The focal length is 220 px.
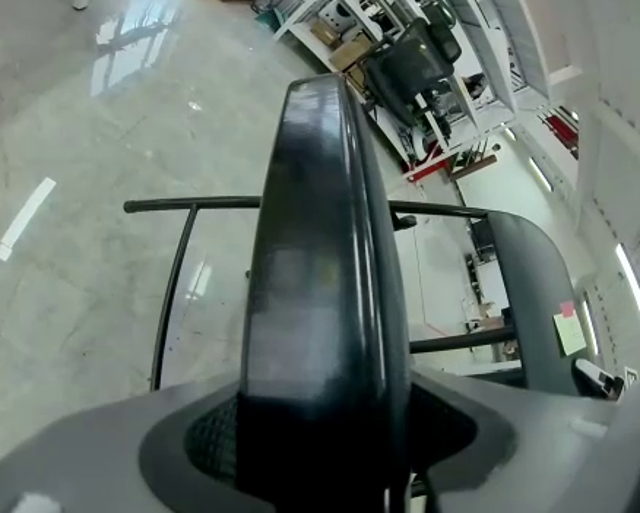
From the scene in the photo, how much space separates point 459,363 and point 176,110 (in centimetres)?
304.0

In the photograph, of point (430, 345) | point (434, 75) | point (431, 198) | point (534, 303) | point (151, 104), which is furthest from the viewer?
point (431, 198)

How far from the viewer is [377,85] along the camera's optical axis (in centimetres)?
110.8

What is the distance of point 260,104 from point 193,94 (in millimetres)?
368

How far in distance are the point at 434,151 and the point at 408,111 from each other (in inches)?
48.82

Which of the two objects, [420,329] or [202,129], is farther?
[420,329]

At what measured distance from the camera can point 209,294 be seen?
1.907ft

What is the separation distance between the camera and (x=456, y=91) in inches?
67.00

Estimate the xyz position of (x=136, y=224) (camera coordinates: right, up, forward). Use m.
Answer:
(-0.480, 0.087, 0.487)

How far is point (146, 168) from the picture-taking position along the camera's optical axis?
538 mm

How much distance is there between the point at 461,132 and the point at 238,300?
2891mm

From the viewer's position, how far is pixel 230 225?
69.2 cm

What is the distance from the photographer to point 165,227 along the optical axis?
21.41 inches

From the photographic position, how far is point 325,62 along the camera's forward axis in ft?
5.03

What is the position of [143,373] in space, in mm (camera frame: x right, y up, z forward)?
(-411, -266, 399)

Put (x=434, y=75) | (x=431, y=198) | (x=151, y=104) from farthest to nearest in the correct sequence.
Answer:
(x=431, y=198), (x=434, y=75), (x=151, y=104)

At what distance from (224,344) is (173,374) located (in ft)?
0.52

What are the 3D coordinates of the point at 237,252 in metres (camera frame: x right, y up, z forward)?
(-0.263, 0.015, 0.684)

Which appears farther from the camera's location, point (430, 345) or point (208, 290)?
point (430, 345)

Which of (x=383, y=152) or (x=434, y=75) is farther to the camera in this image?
(x=383, y=152)

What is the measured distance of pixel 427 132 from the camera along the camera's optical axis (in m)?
2.34

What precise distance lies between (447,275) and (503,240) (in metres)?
2.69

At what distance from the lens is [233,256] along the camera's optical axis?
66.9 cm
